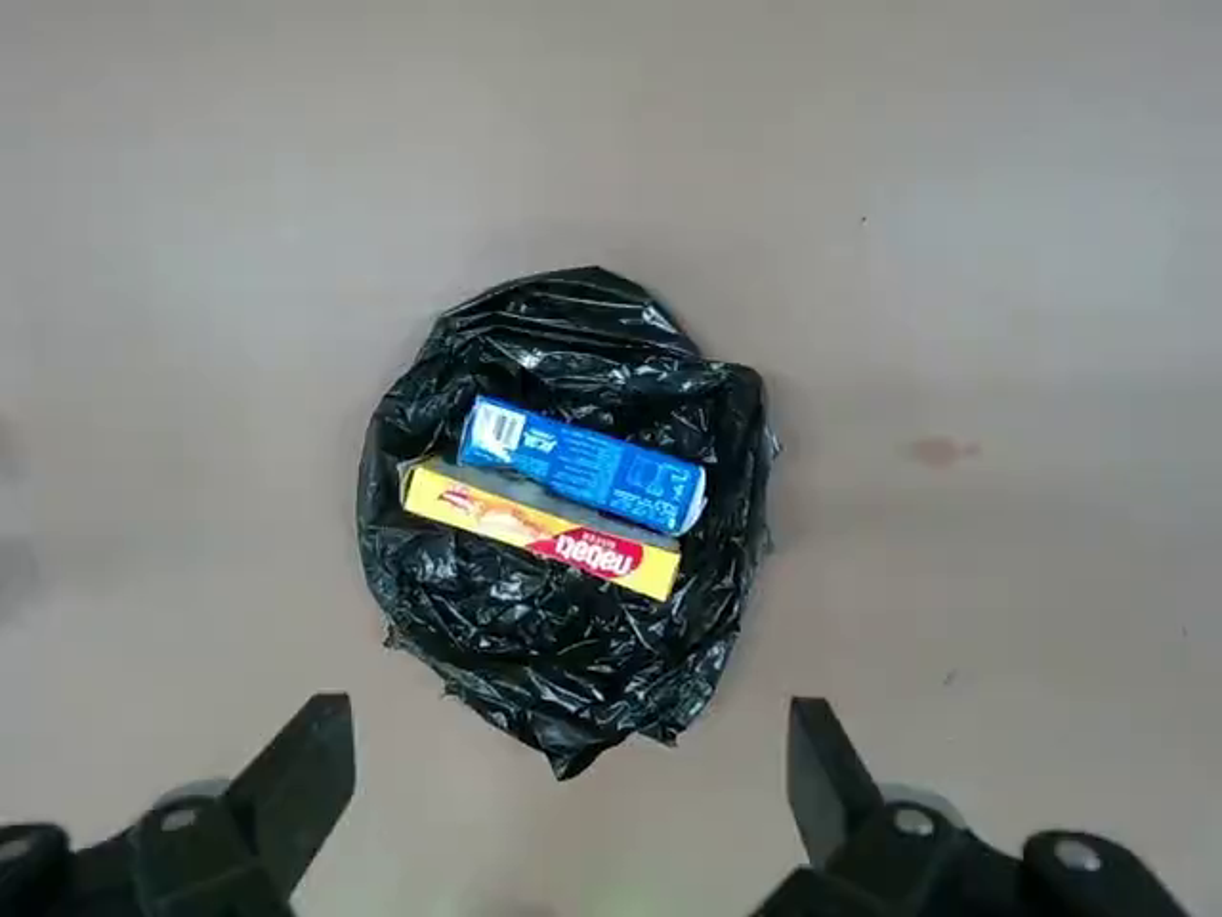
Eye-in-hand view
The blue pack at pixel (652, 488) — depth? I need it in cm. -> 55.3 centimeters.
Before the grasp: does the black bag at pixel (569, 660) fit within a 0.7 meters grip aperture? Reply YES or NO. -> YES.
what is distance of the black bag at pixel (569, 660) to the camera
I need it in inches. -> 24.6 inches.
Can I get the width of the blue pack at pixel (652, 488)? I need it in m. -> 0.052 meters.
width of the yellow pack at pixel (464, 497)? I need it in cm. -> 4.3 centimeters.
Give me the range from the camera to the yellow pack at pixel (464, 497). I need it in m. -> 0.519 meters.
